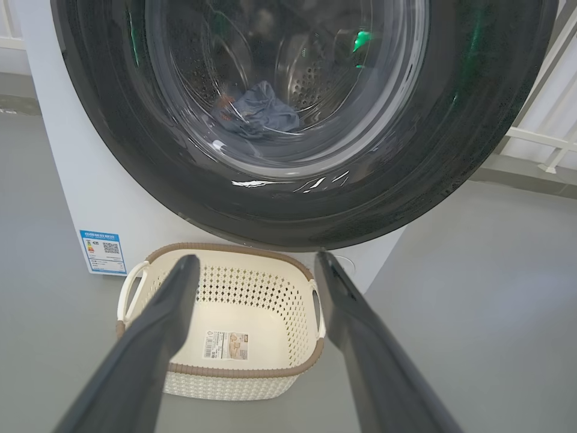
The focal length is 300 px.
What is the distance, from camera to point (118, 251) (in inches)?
20.59

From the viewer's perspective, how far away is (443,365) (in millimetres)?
594

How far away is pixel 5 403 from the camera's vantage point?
0.380 meters

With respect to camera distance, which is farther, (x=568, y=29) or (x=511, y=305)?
(x=568, y=29)

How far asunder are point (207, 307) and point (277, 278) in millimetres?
153

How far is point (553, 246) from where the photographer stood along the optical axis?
1060mm

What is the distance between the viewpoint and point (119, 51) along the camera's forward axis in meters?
0.322

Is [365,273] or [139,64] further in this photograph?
[365,273]

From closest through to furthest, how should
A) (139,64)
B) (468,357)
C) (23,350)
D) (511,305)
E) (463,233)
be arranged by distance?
(139,64), (23,350), (468,357), (511,305), (463,233)

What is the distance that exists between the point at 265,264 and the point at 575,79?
1.428 m

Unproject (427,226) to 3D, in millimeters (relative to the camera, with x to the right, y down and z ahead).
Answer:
(449, 32, 997)

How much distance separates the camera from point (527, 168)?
1.381 meters

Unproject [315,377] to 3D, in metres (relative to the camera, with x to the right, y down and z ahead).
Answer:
(0.045, 0.278, 0.522)

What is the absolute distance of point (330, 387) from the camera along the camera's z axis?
1.683ft

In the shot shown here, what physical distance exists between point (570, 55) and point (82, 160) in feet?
5.283

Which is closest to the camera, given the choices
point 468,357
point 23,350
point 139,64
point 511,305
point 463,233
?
point 139,64

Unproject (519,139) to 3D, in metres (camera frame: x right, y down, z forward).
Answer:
(1.029, -0.343, 1.368)

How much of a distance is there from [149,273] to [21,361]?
0.780ft

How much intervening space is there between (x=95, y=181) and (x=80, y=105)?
0.384ft

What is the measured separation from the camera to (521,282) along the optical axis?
86.9 centimetres

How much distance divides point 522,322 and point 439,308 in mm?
211

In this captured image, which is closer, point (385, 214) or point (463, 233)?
point (385, 214)

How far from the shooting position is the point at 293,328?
1.771ft
